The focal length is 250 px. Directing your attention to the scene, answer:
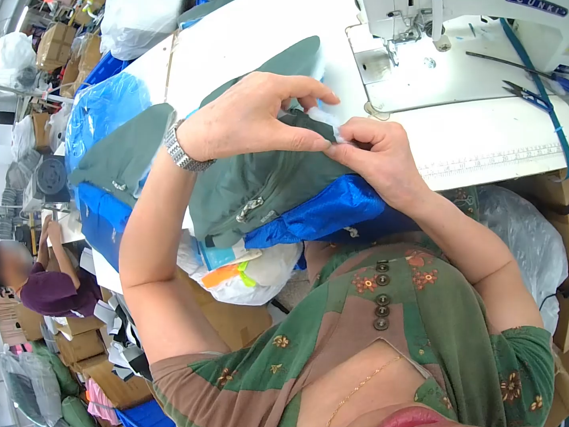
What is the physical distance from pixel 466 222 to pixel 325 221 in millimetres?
171

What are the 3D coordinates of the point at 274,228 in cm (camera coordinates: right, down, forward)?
(-1.4, 2.3, 37.4)

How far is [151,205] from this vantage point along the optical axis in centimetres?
19.8

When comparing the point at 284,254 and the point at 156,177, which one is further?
the point at 284,254

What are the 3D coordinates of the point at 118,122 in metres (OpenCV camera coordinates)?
(-0.471, -0.252, 0.547)

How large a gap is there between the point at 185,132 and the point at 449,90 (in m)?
0.353

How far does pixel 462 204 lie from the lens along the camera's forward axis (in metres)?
0.408

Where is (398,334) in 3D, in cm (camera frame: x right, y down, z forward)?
(10.6, 11.4, 19.3)

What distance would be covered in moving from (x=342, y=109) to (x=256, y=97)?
0.712 feet

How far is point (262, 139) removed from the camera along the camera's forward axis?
179 millimetres

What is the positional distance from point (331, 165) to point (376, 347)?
18.4 centimetres

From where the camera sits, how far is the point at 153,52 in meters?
0.496

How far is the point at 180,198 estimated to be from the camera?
219 mm

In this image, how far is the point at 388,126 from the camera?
0.189 metres

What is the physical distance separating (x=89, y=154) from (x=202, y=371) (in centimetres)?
63.3

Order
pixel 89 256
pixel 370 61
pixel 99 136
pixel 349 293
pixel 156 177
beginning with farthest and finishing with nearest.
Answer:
pixel 89 256 → pixel 99 136 → pixel 370 61 → pixel 349 293 → pixel 156 177

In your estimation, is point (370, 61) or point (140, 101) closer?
point (370, 61)

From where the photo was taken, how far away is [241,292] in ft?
2.406

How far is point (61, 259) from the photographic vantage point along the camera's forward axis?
2.418ft

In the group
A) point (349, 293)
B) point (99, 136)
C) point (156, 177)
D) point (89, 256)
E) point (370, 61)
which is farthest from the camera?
point (89, 256)

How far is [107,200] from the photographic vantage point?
498mm

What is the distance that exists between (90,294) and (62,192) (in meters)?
0.542

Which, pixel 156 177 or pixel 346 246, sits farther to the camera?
pixel 346 246
